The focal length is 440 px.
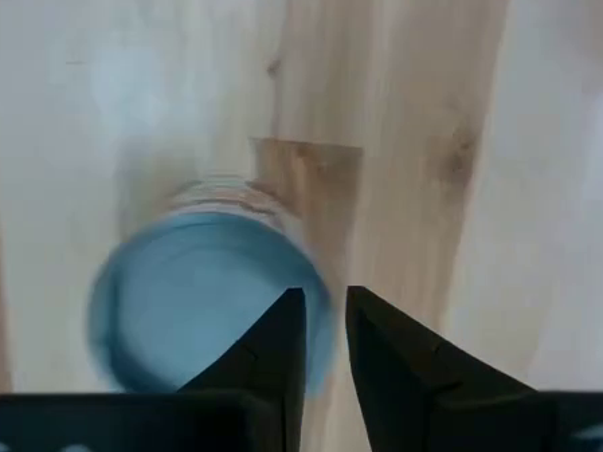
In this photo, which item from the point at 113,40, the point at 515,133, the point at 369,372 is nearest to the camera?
the point at 369,372

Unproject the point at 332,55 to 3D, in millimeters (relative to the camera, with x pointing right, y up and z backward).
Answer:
(10, 59, -152)

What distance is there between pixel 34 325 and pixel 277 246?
0.10 m

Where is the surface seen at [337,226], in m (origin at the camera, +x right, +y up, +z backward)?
(0.014, 0.000, -0.168)

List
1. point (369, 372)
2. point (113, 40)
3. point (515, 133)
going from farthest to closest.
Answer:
point (515, 133), point (113, 40), point (369, 372)

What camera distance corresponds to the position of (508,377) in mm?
63

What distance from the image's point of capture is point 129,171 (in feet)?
0.51

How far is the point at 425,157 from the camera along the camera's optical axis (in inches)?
6.48

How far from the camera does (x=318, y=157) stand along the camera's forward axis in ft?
0.53

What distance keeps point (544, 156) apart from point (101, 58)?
16.5cm

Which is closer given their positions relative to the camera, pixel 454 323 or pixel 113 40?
pixel 113 40

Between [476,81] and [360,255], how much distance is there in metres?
0.08

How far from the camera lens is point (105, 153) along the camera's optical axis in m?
0.15

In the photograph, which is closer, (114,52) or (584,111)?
(114,52)

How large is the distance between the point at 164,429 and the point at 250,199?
13.0 centimetres

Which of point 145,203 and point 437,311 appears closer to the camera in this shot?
point 145,203

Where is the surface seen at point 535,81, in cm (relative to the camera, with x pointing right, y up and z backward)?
(8.5, 5.3, -16.1)

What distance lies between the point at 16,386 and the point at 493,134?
0.702 ft

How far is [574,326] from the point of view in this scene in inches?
7.52

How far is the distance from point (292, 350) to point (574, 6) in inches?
6.38

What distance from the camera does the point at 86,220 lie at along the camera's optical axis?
0.516 feet

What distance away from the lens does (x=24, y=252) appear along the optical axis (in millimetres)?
158

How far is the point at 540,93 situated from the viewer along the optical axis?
163 millimetres
